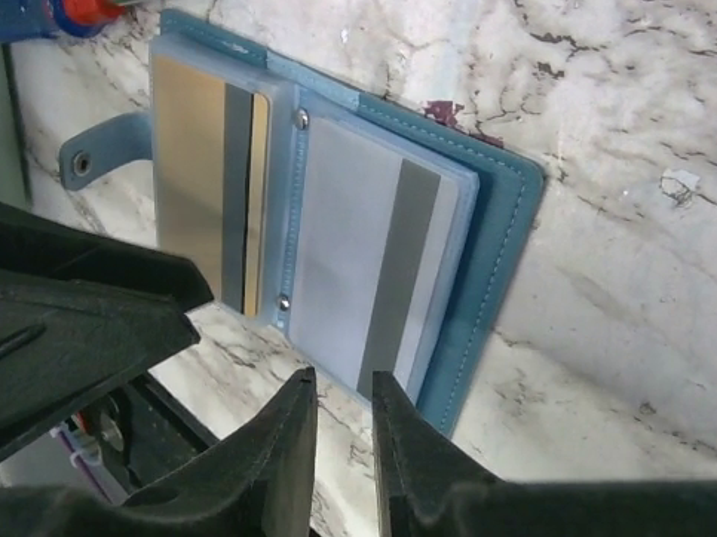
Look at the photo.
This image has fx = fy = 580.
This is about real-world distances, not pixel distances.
Going straight from point [515, 33] to point [434, 315] covers 8 cm.
From where the picture was taken, point [691, 389] is about 13 cm away.
Of point [434, 315] and point [515, 33], nearest the camera position is point [515, 33].
